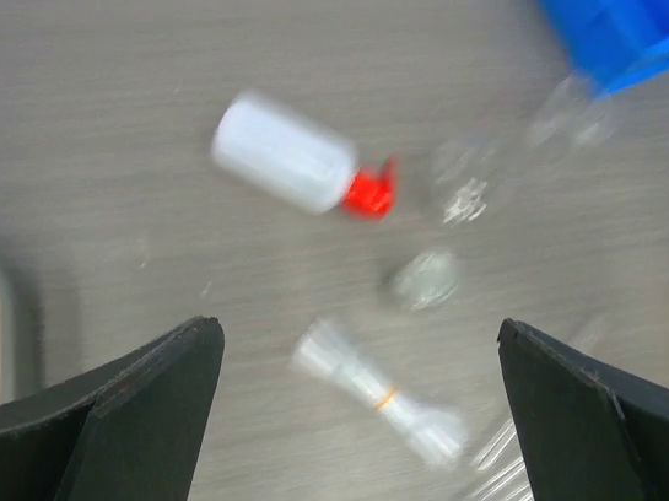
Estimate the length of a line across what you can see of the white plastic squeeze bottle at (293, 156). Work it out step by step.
Physical size ≈ 14.9 cm
Edges: (222, 122), (392, 204)
Size in the image = √((392 - 222)² + (204 - 122)²) = 189 px
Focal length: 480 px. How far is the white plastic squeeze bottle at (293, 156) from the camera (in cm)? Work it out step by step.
Distance from the camera = focal length · physical size / size in the image = 480 · 14.9 / 189 = 37.8 cm
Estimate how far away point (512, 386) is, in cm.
13.8
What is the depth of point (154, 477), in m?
0.102
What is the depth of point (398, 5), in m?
0.481
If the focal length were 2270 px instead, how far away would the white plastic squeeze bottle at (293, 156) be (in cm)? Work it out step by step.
Distance from the camera = focal length · physical size / size in the image = 2270 · 14.9 / 189 = 179.0 cm
